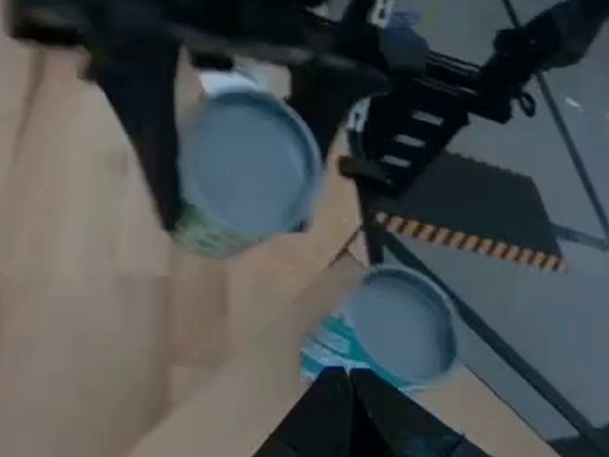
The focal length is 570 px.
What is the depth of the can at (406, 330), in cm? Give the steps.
Physical size: about 7.0 cm
Opposite edges: (324, 319), (455, 337)
Size in pixels = sqrt((455 - 324)^2 + (337 - 319)^2) = 132 px
Distance = focal length * physical size / size in pixels = 570 * 7.0 / 132 = 30.2 cm
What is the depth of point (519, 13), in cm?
327.0
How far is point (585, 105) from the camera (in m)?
3.052
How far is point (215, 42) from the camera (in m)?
0.240
